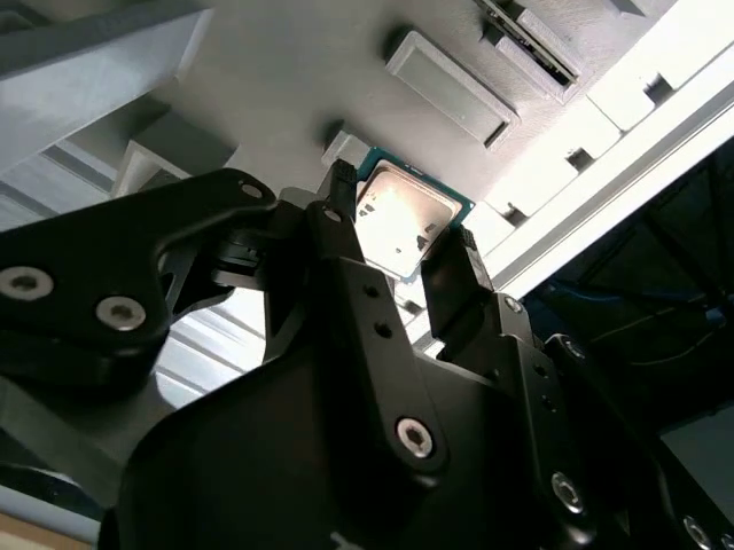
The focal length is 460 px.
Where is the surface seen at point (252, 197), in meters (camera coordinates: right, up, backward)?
(-0.026, 0.018, -0.107)

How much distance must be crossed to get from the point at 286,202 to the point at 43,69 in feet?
0.201

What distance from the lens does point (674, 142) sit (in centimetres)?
20.3

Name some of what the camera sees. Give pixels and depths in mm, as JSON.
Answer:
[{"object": "cpu", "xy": [404, 210], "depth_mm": 146}]

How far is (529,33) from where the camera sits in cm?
15.5

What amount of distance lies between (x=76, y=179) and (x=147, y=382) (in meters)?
0.213

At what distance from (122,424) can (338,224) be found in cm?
6.4

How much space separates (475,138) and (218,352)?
0.707 feet

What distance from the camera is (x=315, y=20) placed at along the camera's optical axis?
178 mm

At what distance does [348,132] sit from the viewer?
0.640ft

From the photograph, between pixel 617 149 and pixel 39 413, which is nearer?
pixel 39 413

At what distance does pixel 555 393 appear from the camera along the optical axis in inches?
3.70

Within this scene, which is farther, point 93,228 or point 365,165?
point 365,165

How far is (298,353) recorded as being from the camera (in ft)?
0.263

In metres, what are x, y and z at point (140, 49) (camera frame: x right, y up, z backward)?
(-0.071, 0.071, -0.143)

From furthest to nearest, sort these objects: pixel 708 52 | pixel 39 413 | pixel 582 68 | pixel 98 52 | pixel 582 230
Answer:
pixel 582 230 > pixel 708 52 > pixel 582 68 > pixel 98 52 > pixel 39 413

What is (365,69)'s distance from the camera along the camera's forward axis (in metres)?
0.187

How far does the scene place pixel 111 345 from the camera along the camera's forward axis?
0.201ft
